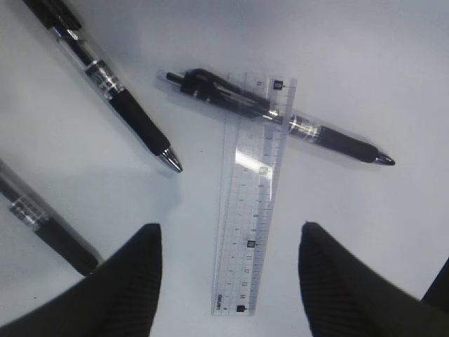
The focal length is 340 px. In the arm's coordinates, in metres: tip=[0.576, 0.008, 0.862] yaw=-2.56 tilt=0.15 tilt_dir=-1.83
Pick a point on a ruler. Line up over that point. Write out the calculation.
Ruler: pixel (254, 211)
Spot straight below the gripper: (212, 170)
Error right in the image ~ 0.027 m
Error up in the image ~ -0.027 m
Image right, in the arm's axes = (cos(yaw), sin(yaw)) = (cos(-2.56), sin(-2.56)) = (-0.836, -0.549)
Image up, in the arm's axes = (-sin(yaw), cos(yaw)) = (0.549, -0.836)
Move = error right * image right + error up * image up = 0.027 * (-0.836, -0.549) + (-0.027) * (0.549, -0.836) = (-0.037, 0.008) m
New position = tip + move = (0.576, 0.008) + (-0.037, 0.008) = (0.539, 0.016) m
Distance to move = sqrt((-0.037)**2 + 0.008**2) = 0.038 m
Lined up to begin with (within 0.02 m)? 0.038 >= 0.02, so no
